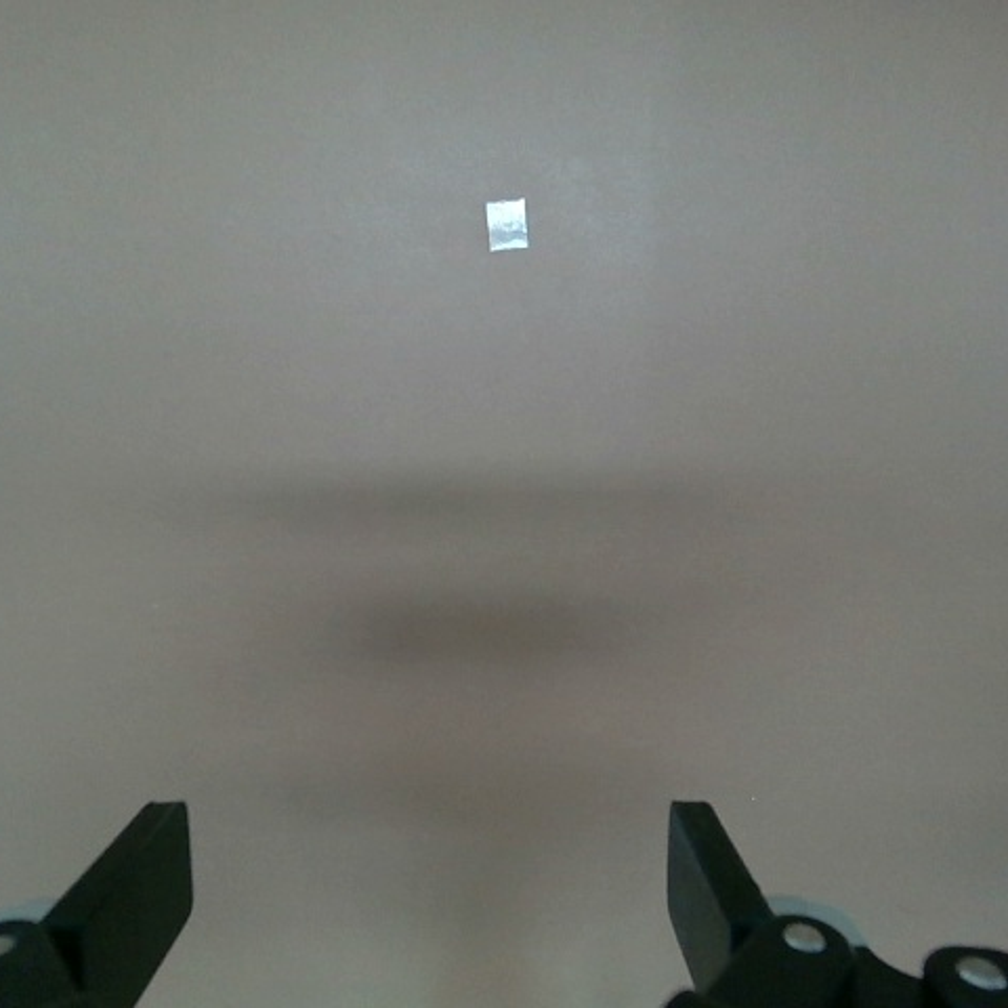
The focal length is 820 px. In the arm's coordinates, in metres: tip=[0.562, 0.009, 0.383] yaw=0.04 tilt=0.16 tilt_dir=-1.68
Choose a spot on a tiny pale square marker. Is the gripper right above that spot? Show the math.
Tiny pale square marker: pixel (509, 211)
Spot straight below the gripper: (479, 461)
Error right in the image ≈ 0.022 m
Error up in the image ≈ 0.158 m
Image right, in the arm's axes = (cos(yaw), sin(yaw)) = (cos(0.04), sin(0.04)) = (0.999, 0.040)
Image up, in the arm's axes = (-sin(yaw), cos(yaw)) = (-0.040, 0.999)
Move = error right × image right + error up × image up = 0.022 × (0.999, 0.040) + 0.158 × (-0.040, 0.999) = (0.016, 0.159) m
Target = tip + move = (0.562, 0.009) + (0.016, 0.159) = (0.578, 0.168) m
Distance to move = √(0.016² + 0.159²) = 0.160 m
Lined up (within 0.02 m)? 0.160 ≥ 0.02, so no
